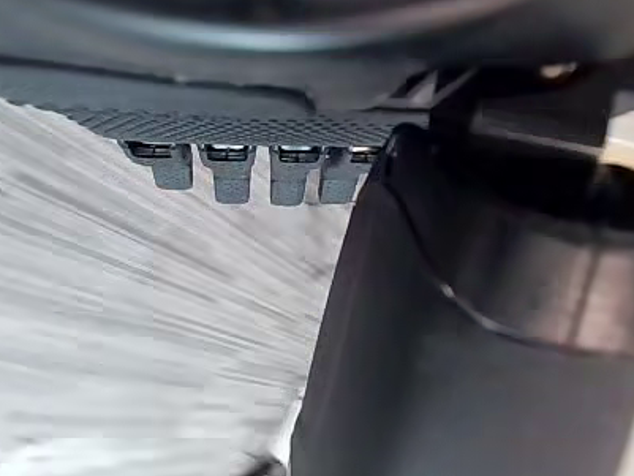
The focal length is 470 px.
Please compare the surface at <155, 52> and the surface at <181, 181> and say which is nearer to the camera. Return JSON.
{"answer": "surface at <155, 52>"}
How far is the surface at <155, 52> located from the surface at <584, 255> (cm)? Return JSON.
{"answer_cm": 4.8}
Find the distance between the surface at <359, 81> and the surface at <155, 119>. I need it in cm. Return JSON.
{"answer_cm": 3.1}
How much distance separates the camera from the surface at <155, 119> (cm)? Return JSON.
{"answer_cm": 6.7}
